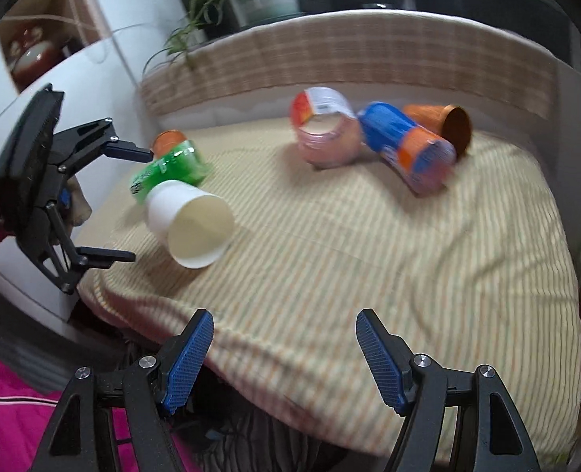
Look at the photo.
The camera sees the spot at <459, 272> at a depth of 16.2 cm.
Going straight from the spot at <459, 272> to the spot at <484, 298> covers 3.2 cm.
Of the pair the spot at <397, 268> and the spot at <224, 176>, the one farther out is the spot at <224, 176>.
